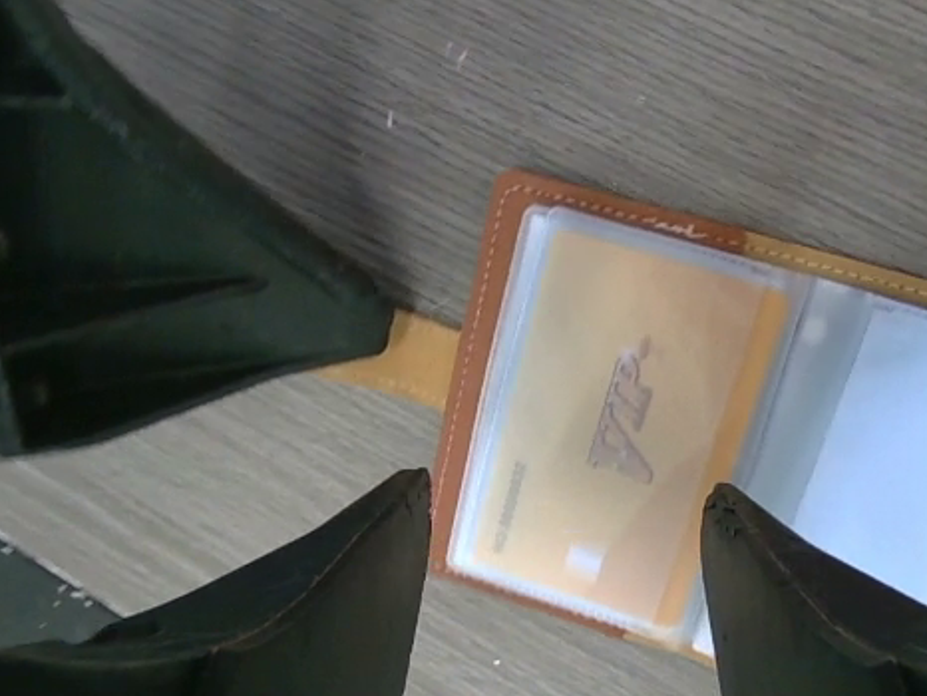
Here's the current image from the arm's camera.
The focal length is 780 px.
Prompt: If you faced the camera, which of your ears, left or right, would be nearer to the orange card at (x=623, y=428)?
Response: Left.

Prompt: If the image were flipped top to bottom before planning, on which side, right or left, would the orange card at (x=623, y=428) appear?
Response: Right.

